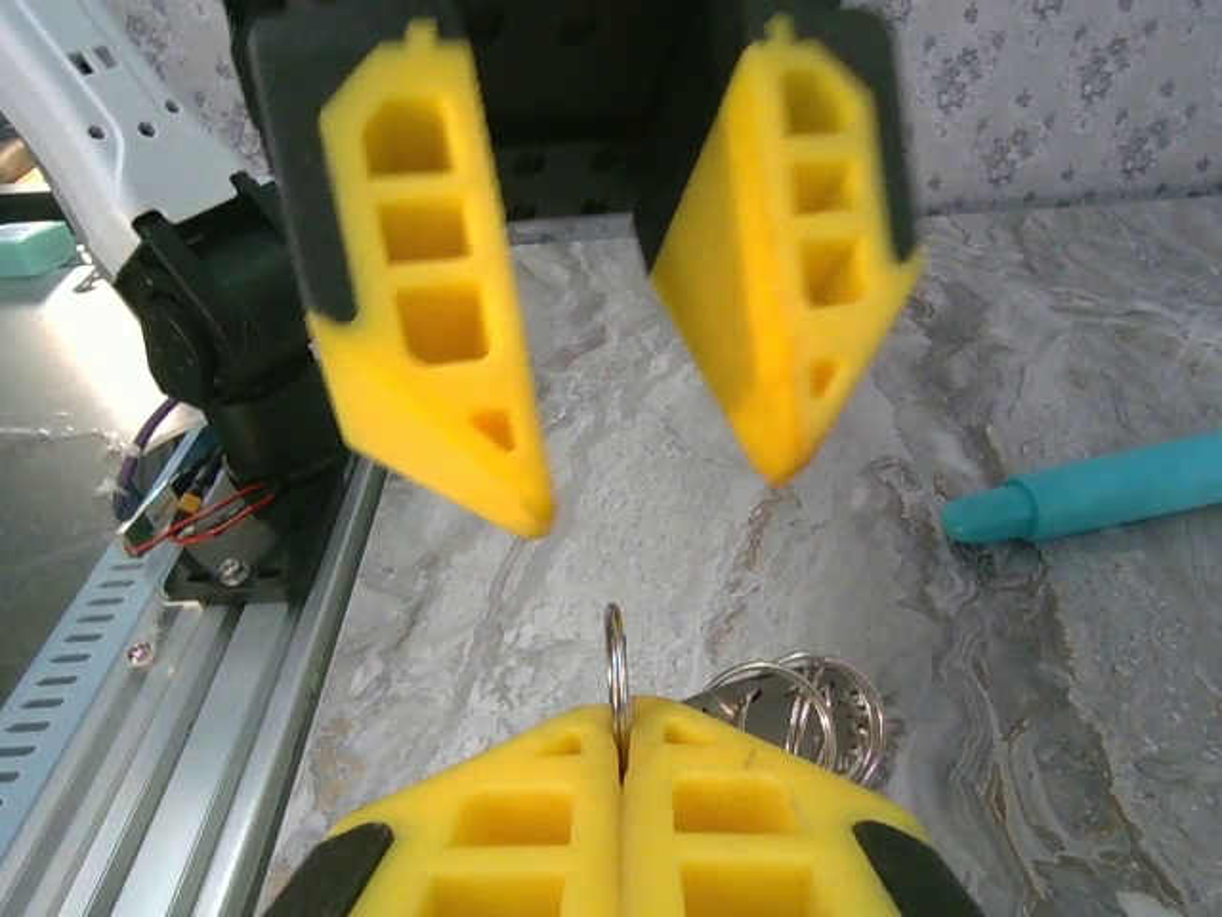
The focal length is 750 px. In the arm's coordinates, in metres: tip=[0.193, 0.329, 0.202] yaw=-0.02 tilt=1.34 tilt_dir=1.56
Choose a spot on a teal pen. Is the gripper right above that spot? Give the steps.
Teal pen: at (1148, 482)
Going straight down, the gripper lands: below the image
Error right in the image ≈ 0.237 m
Error up in the image ≈ 0.203 m
Image right, in the arm's axes = (cos(yaw), sin(yaw)) = (cos(-0.02), sin(-0.02)) = (1.000, -0.020)
Image up, in the arm's axes = (-sin(yaw), cos(yaw)) = (0.020, 1.000)
Move = error right · image right + error up · image up = 0.237 · (1.000, -0.020) + 0.203 · (0.020, 1.000) = (0.241, 0.198) m
Target = tip + move = (0.193, 0.329) + (0.241, 0.198) = (0.434, 0.527) m
Length of the move = √(0.241² + 0.198²) = 0.312 m
Lined up (within 0.02 m)? 0.312 ≥ 0.02, so no
